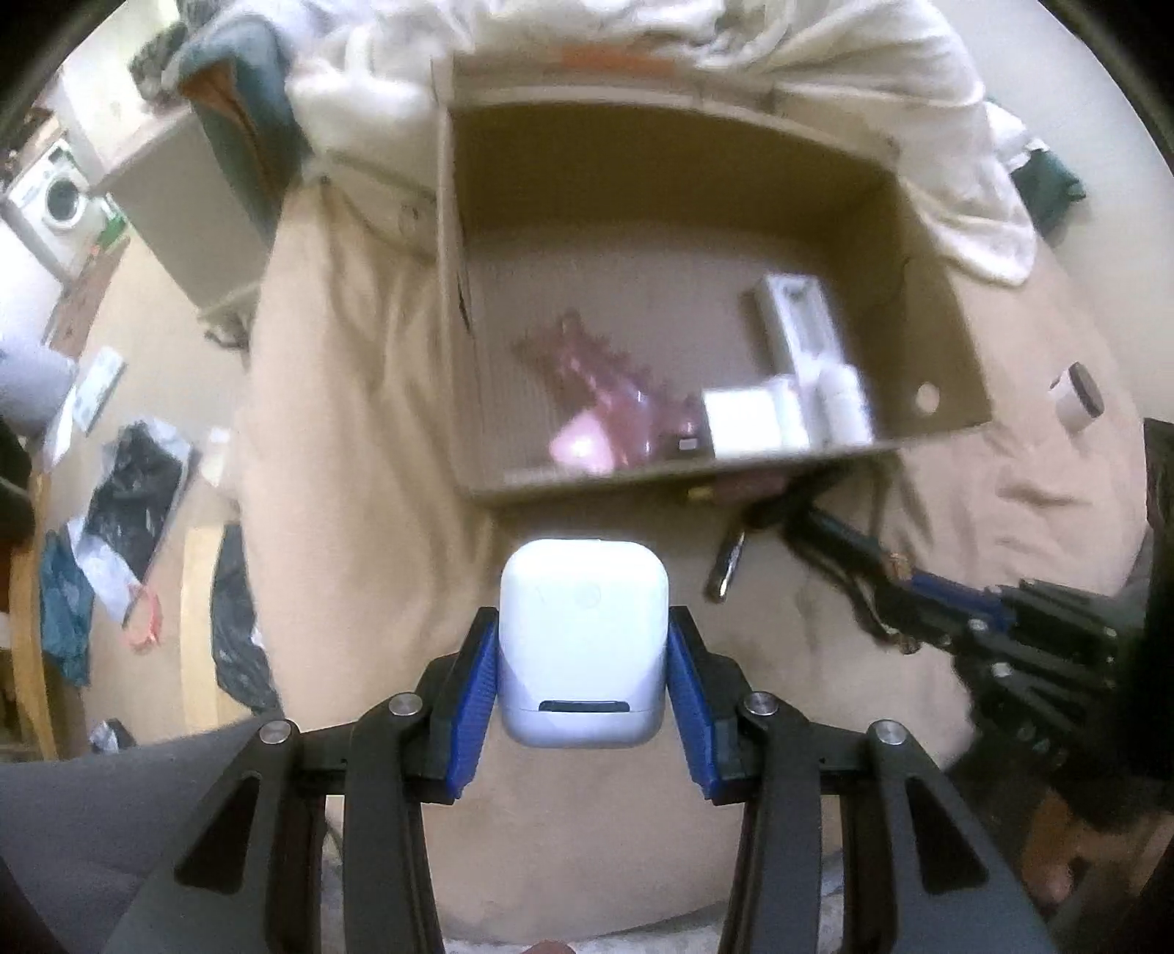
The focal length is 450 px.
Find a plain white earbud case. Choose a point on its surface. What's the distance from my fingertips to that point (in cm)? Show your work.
Where the fingertips would meet: at (581, 616), depth ≈ 13.1 cm
Plain white earbud case: at (585, 607), depth ≈ 10.5 cm
Ahead = object depth − fingertip depth = 10.5 − 13.1 = -2.6 cm
Right of the fingertips ≈ 0.1 cm
Down from the fingertips ≈ -0.9 cm
Straight-line distance = √(ahead² + right² + down²) = √((-2.6)² + 0.1² + (-0.9)²) = 2.8 cm
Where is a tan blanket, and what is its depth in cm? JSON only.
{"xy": [373, 568], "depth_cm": 21.5}
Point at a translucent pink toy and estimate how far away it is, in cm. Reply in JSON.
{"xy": [629, 412], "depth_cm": 24.0}
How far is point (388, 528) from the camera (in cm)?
22.2
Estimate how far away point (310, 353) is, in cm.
25.3
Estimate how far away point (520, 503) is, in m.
0.230
